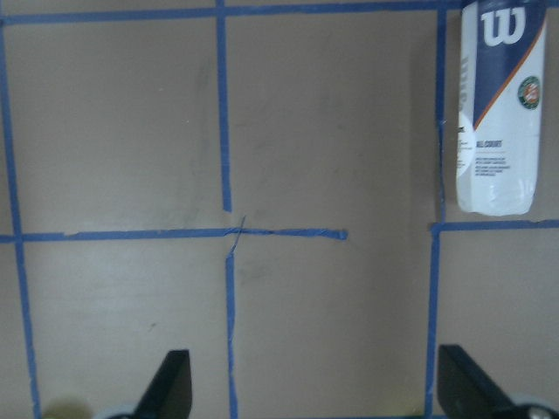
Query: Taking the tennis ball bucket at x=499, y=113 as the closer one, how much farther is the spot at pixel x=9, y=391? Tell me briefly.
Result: 11.4 centimeters more distance.
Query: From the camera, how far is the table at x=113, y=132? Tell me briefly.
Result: Maybe 45.0 centimeters.
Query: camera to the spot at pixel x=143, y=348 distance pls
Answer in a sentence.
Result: The depth is 49.0 centimeters.
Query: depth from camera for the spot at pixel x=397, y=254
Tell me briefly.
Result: Estimated at 47.2 centimeters.
